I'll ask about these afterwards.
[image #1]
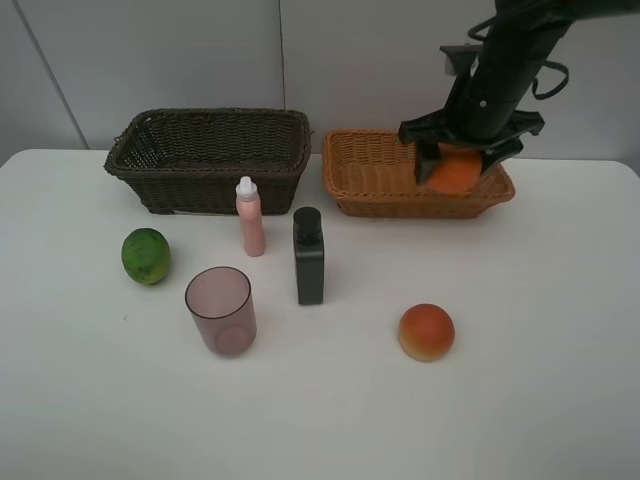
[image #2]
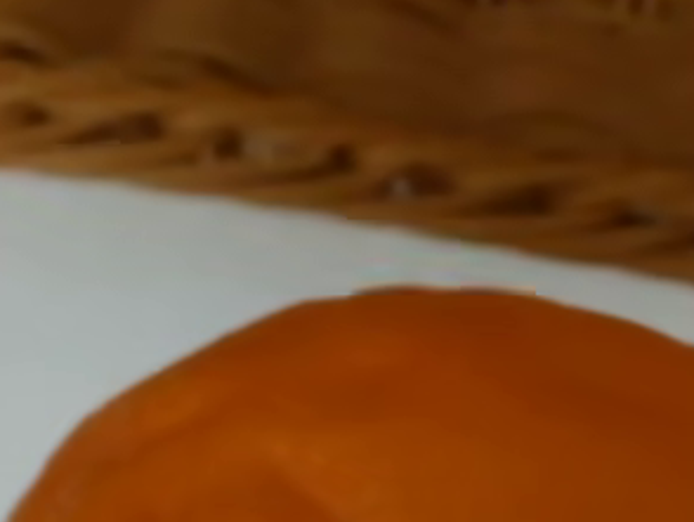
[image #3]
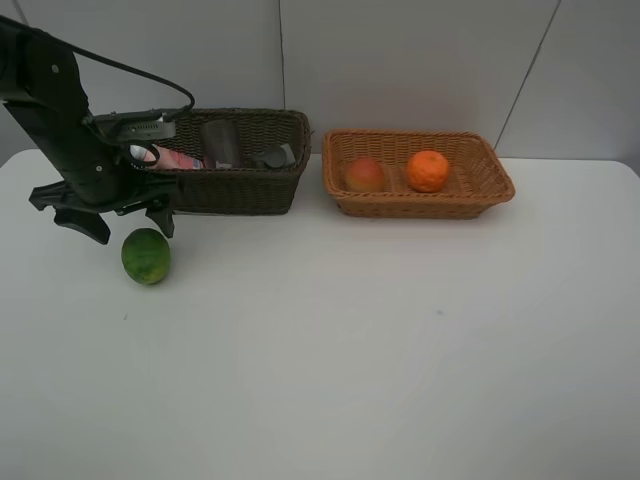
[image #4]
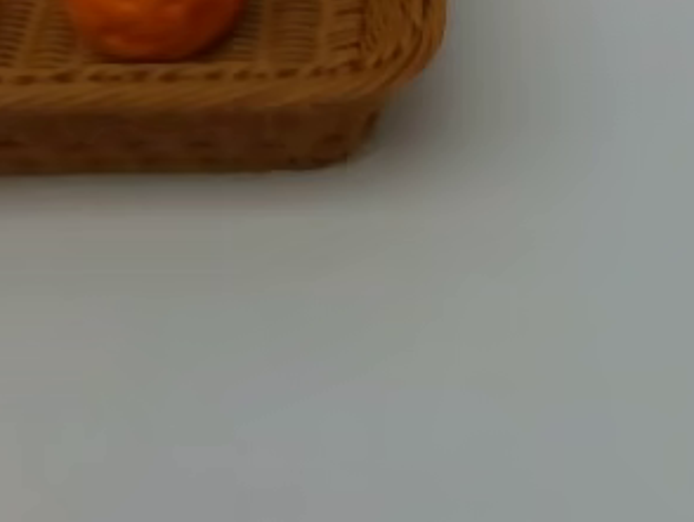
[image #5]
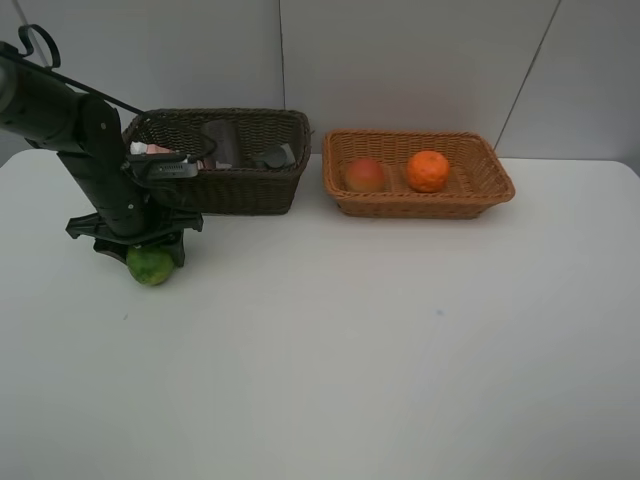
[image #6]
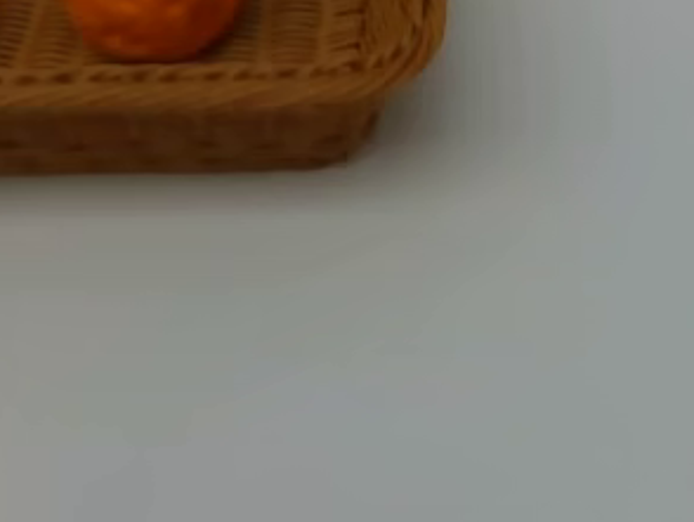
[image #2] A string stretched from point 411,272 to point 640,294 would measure 1.7 inches.
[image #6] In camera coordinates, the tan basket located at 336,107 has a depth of 19.6 inches.
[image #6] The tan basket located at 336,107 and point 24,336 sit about 5.3 inches from each other.
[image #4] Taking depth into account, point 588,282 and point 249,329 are 4.7 inches apart.
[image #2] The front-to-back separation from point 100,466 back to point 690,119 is 4.4 inches.
